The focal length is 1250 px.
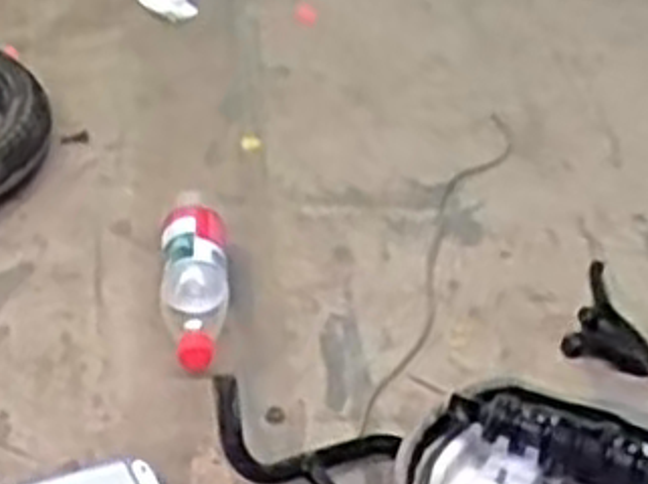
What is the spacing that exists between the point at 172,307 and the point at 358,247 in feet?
0.643

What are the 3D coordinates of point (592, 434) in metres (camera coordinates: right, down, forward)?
(0.209, 0.151, 0.995)

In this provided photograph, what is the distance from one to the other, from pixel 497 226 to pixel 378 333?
180 millimetres

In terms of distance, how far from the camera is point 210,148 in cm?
131.0

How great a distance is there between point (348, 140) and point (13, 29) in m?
0.426

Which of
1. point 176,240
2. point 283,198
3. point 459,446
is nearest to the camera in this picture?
point 459,446

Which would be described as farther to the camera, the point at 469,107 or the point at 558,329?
the point at 469,107

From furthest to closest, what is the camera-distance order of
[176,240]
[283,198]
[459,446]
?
[283,198] > [176,240] > [459,446]

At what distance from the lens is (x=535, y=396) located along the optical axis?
1.069m

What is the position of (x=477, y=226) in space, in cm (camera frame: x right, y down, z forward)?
(14.8, -1.4, 125.0)

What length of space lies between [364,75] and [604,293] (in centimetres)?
39.0

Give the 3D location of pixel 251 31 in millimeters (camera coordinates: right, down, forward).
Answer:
(-84, -238, 1449)

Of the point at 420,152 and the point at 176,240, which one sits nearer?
the point at 176,240

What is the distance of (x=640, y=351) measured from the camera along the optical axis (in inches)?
44.62

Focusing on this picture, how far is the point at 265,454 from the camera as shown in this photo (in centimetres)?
105.9

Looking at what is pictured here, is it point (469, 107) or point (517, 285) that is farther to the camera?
point (469, 107)

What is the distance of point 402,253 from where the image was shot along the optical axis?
1.223m

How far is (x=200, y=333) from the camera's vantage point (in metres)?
1.074

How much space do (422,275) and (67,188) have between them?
367 millimetres

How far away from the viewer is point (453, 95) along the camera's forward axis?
139.4cm

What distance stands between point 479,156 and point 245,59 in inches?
11.27

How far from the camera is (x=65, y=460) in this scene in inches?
40.09

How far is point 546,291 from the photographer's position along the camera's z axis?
1197 mm
